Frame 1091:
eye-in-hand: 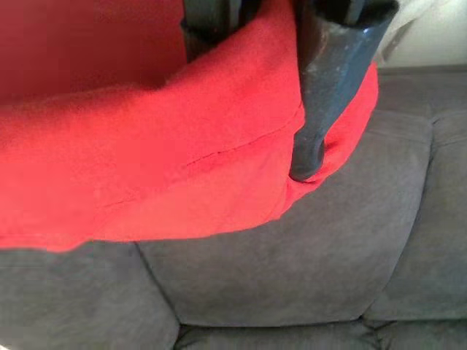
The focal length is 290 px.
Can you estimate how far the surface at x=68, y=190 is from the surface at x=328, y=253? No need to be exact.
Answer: 476mm
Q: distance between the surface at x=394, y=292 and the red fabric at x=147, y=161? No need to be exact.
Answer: 671mm
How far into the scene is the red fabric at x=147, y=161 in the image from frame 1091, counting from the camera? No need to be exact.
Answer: 57mm
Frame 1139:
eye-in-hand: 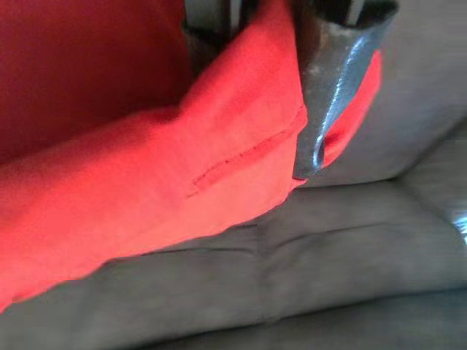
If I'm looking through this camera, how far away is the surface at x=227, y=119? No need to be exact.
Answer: 56mm
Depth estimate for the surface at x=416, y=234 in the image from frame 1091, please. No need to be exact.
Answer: 474mm
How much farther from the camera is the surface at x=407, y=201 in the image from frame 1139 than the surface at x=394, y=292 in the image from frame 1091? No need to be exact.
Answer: 265mm
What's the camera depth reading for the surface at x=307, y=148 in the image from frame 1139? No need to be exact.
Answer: 74mm
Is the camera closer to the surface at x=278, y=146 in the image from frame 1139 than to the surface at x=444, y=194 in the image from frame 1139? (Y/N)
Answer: Y
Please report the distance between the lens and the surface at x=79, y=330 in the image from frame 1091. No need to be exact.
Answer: 457mm
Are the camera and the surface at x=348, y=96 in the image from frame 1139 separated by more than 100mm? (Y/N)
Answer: N
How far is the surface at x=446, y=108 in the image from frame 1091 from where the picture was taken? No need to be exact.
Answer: 408mm
